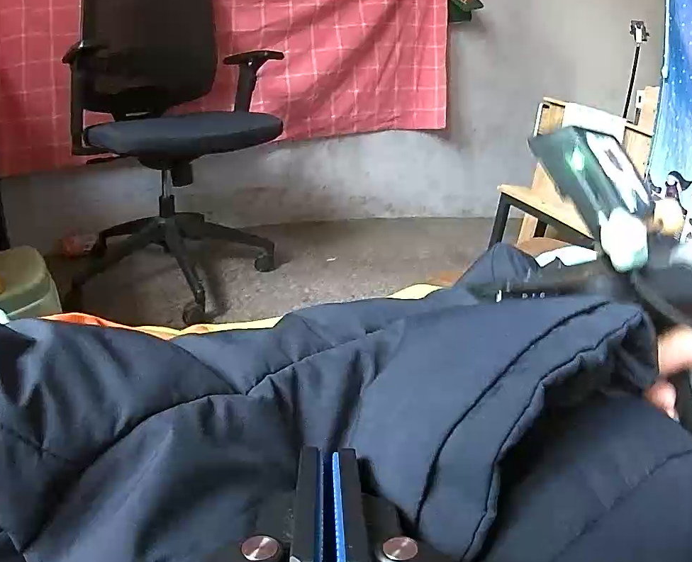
Tell me the distance from the viewpoint to the surface at (349,80). Report lengths in meters. Leave out the unit. Answer: 1.63
Distance from camera to the surface at (533,121) minus distance to the surface at (445,98): what is it? Report lengths in meters. Leave out the unit. Answer: 0.36
hey which is further back, the surface at (320,246) or the surface at (550,228) Answer: surface at (320,246)
Which of these two is further from the camera: the surface at (432,439), the surface at (64,201)? Answer: surface at (64,201)
Length of the straight line joining the surface at (445,98) and the surface at (64,201)? Report lengths in meters. Leave out the unit. Answer: 1.59
